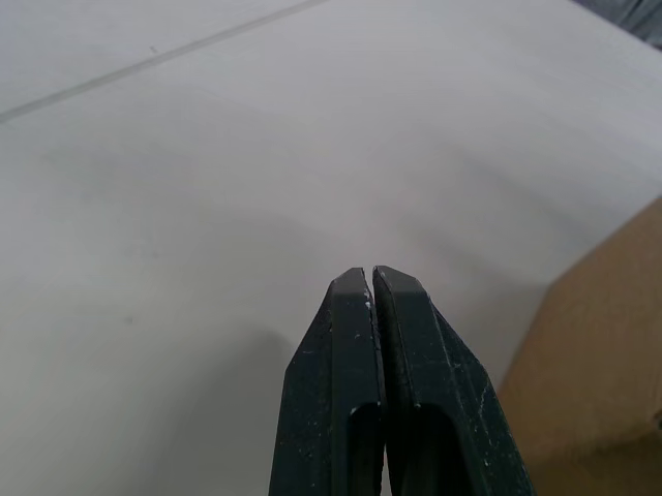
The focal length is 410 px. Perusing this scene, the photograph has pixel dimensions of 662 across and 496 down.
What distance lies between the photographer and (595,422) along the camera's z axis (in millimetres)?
71

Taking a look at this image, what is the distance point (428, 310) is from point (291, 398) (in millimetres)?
27

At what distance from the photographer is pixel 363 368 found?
6.1 centimetres

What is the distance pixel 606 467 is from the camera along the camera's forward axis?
2.62 inches

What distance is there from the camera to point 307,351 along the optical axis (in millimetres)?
69

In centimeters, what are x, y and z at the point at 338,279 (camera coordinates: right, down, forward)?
(0.2, 0.7, 8.4)

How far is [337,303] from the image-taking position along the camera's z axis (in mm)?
74

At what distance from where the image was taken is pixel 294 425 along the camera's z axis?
5.8cm

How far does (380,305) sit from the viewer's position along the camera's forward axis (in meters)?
0.078

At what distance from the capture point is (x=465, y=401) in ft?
0.193

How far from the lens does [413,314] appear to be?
0.227ft

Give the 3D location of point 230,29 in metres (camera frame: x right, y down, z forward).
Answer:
(-0.054, -0.116, 0.215)

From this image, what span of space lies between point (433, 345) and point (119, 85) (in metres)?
0.167

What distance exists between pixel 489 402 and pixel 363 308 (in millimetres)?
25

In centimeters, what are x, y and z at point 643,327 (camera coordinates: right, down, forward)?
(6.4, 1.6, 8.2)

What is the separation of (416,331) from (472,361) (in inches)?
0.41

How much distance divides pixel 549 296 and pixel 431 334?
110mm
